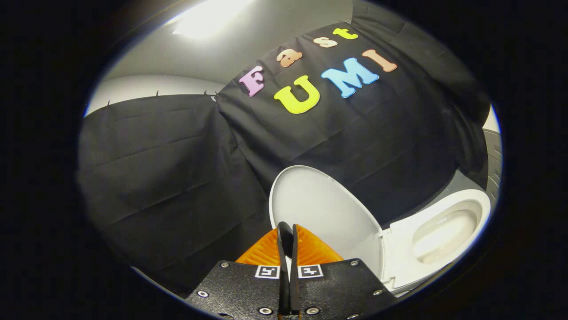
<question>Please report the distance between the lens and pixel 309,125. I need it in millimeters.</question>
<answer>963 millimeters.</answer>
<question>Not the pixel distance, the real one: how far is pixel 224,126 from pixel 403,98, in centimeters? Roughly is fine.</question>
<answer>Just about 147 centimeters.</answer>
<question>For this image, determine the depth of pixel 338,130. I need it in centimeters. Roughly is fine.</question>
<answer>90 centimeters or so.</answer>
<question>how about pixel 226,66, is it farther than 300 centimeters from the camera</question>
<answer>Nope.</answer>
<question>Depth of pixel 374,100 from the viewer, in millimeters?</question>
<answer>Its depth is about 770 millimeters.</answer>
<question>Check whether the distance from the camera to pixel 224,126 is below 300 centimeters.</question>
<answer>Yep.</answer>
